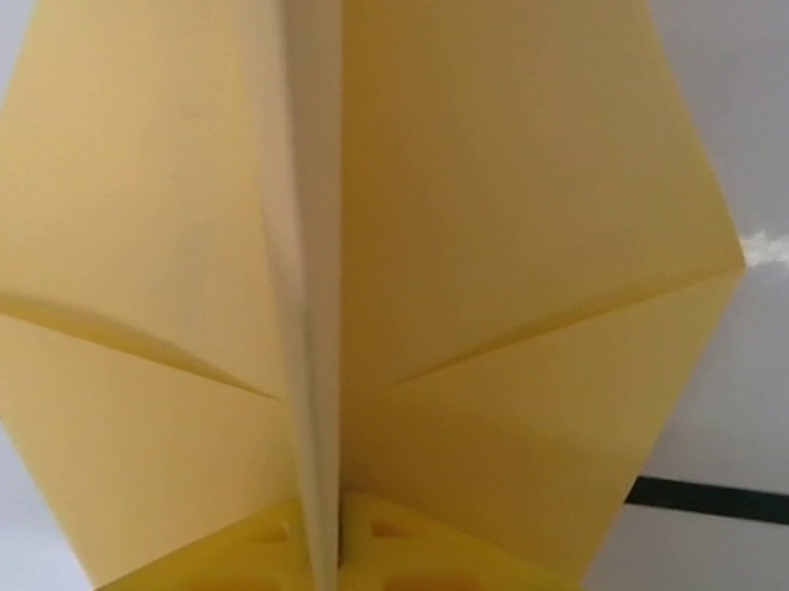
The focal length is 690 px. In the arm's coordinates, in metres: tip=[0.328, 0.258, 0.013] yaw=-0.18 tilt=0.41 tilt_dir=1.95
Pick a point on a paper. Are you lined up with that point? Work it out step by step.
Paper: pixel (344, 160)
Going straight down, the gripper lands at: (331, 534)
Gap right in the image ≈ 0.003 m
Gap up in the image ≈ 0.050 m
Image right, in the arm's axes = (cos(yaw), sin(yaw)) = (cos(-0.18), sin(-0.18)) = (0.984, -0.179)
Image up, in the arm's axes = (-sin(yaw), cos(yaw)) = (0.179, 0.984)
Move = gap right × image right + gap up × image up = 0.003 × (0.984, -0.179) + 0.050 × (0.179, 0.984) = (0.012, 0.049) m
Target = tip + move = (0.328, 0.258) + (0.012, 0.049) = (0.340, 0.307) m
Distance to move = √(0.012² + 0.049²) = 0.050 m
Lined up (within 0.02 m)? 0.050 ≥ 0.02, so no
